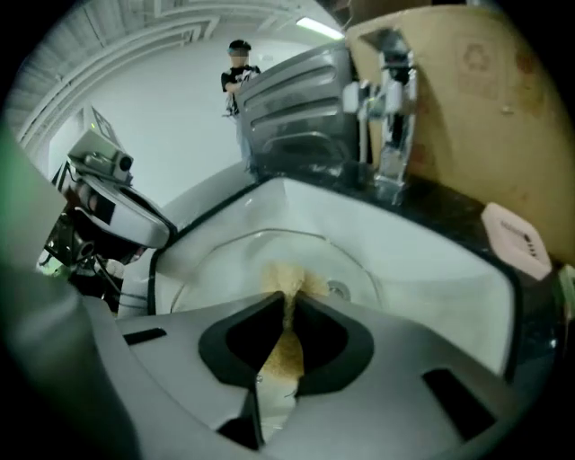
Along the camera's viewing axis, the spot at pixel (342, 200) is 20cm out.
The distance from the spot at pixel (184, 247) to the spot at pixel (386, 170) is 36cm.
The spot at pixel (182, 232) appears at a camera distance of 21cm.
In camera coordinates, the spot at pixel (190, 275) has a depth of 22cm.
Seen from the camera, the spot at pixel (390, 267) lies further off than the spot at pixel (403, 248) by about 3cm.
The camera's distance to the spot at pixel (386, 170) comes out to 16cm.
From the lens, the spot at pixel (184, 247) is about 22cm away.
